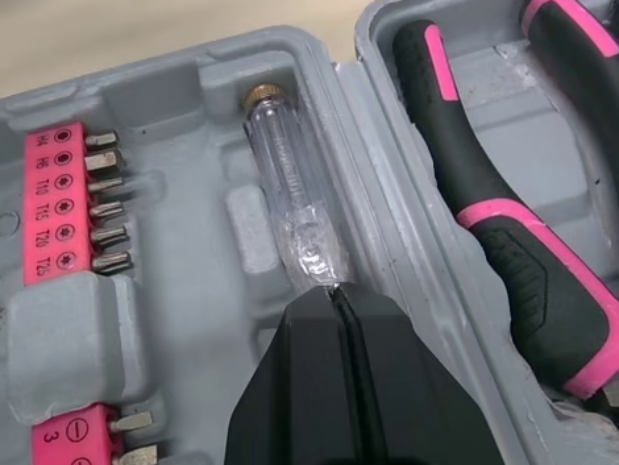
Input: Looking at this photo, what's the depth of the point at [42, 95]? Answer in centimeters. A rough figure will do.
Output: 14cm
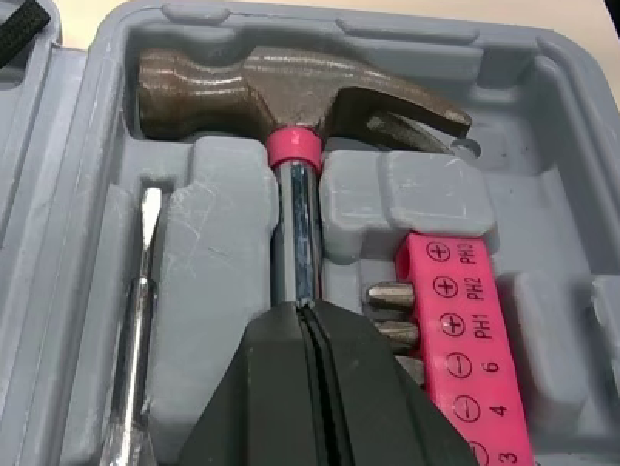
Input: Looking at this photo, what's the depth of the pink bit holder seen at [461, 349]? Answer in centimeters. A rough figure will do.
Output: 10cm
